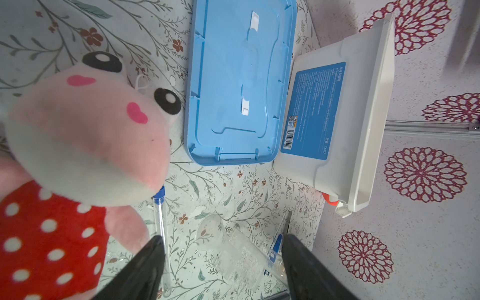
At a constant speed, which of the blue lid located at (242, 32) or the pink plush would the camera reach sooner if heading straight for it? the pink plush
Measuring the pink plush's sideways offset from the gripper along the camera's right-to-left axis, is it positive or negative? positive
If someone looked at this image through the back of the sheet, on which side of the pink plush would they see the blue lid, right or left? left
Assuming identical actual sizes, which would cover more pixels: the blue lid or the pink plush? the pink plush
